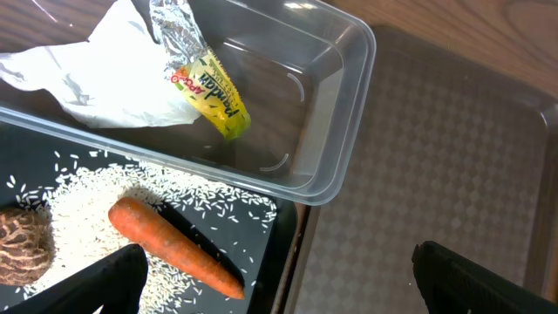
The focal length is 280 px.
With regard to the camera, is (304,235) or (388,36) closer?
(304,235)

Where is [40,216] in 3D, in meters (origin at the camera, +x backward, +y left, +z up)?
(-0.227, 0.195, -0.048)

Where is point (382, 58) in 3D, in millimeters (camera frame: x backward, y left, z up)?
(-306, -110, 108)

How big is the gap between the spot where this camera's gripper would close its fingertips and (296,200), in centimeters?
8.6

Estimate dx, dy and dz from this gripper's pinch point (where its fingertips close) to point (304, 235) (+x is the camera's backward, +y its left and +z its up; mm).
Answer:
(-182, -24, -43)

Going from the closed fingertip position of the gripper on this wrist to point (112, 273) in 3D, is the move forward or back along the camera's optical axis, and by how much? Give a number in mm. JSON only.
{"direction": "back", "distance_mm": 19}

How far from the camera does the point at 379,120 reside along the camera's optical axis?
0.991 feet

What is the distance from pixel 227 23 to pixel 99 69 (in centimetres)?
11.2

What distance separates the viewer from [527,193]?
1.119 ft

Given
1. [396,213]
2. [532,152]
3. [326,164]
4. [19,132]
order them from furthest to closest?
[532,152] → [396,213] → [19,132] → [326,164]

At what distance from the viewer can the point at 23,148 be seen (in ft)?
0.75

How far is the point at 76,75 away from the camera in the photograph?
0.743 ft

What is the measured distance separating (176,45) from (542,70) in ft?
1.44

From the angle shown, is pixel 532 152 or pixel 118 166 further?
pixel 532 152

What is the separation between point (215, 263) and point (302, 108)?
0.546 feet

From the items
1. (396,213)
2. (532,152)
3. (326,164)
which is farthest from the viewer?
(532,152)

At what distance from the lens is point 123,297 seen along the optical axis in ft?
0.27

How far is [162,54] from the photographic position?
23.6cm

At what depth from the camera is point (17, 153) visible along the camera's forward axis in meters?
0.23

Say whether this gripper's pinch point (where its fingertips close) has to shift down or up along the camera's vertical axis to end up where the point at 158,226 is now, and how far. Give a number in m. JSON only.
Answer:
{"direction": "down", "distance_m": 0.021}

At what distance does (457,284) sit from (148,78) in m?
0.25

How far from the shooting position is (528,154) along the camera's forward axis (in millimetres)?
344

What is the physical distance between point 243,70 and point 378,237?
219 mm

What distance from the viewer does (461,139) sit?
0.32 m

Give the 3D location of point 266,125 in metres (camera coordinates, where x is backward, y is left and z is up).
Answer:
(-0.276, 0.015, 0.032)

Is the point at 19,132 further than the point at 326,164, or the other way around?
the point at 19,132

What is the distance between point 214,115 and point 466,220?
300 millimetres
